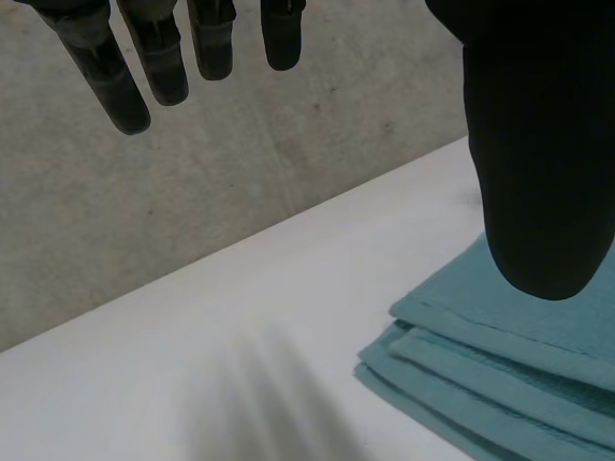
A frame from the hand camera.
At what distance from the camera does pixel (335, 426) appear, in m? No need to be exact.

The camera is 0.27 m from pixel (335, 426).

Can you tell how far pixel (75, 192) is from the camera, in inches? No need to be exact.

Somewhere near 23 in.

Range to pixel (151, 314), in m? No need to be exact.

It's about 0.53 m away.

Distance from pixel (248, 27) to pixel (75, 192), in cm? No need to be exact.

roughly 35 cm

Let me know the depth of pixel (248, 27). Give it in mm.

That's 620 mm.

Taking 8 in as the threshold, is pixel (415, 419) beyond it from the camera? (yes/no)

Yes

